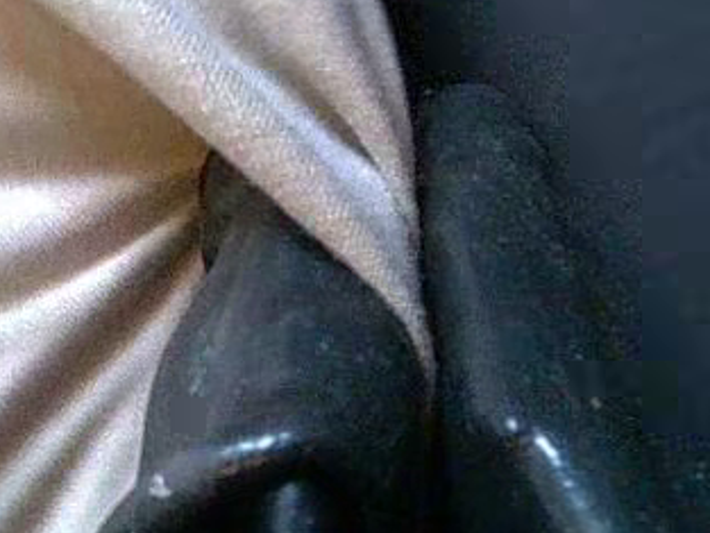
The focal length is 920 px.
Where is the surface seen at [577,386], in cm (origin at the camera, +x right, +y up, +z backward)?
(1.4, -0.7, -5.6)

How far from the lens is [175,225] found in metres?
0.084

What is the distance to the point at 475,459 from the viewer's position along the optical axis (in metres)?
0.057

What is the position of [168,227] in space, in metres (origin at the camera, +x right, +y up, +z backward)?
(-0.017, 0.003, -0.083)

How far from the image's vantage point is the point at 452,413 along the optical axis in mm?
59

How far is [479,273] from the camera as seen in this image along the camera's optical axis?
62 millimetres

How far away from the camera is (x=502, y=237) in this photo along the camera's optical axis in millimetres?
63

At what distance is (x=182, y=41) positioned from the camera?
6.4cm

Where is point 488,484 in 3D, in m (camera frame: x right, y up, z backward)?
(0.008, -0.013, -0.056)

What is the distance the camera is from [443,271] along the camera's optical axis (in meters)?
0.063

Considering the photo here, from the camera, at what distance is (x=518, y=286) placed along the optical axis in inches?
2.37

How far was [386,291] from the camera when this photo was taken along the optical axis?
0.061 metres
